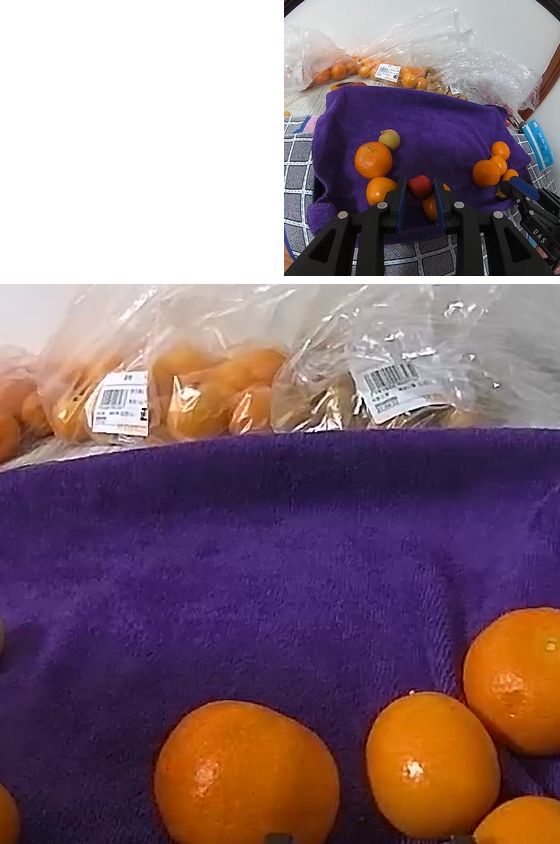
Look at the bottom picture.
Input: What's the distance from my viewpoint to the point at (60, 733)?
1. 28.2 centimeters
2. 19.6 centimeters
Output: 2.
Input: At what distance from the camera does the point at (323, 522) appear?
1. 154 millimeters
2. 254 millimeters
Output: 2.
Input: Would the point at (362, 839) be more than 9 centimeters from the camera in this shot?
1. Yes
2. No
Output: 1.
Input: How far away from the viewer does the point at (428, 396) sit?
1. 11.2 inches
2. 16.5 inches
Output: 1.
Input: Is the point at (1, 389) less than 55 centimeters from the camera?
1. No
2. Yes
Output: 2.
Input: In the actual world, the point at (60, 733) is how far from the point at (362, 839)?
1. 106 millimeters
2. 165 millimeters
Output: 1.
